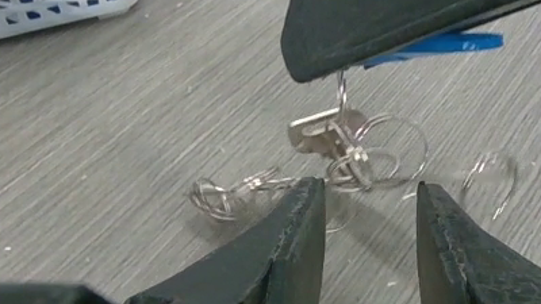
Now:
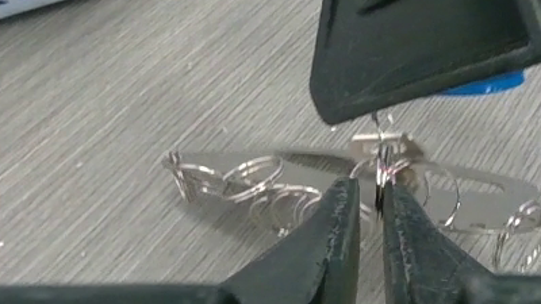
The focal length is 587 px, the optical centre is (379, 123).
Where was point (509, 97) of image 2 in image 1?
[483, 130]
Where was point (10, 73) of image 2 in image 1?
[16, 88]
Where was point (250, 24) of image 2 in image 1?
[247, 54]
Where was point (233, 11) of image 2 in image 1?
[230, 40]
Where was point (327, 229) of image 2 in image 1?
on the gripper
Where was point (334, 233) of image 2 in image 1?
on the gripper
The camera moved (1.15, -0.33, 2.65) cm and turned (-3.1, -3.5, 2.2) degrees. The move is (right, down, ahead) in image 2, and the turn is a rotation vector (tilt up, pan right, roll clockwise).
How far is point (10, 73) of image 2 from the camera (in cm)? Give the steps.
Match in image 1: (16, 88)
Lens distortion: small
Without the rotation = (16, 88) rotated by (3.1, 3.5, -2.2) degrees = (61, 71)
Shift in x = 61 - 10 = 51 px
Pixels from centre = 61 - 379 = -318 px
Depth = (focal length · move right - pixels from centre · move ahead) / shift = (587 · 1.15 - (-318) · 2.65) / 51 = (675.05 - (-842.7)) / 51 = 1517.75 / 51 = 29.8 cm
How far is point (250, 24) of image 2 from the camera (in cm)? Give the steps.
Match in image 1: (247, 54)
Lens distortion: small
Without the rotation = (247, 54) rotated by (3.1, 3.5, -2.2) degrees = (280, 27)
Shift in x = 280 - 250 = 30 px
Pixels from centre = 280 - 379 = -99 px
Depth = (focal length · move right - pixels from centre · move ahead) / shift = (587 · 1.15 - (-99) · 2.65) / 30 = (675.05 - (-262.35)) / 30 = 937.4 / 30 = 31.2 cm
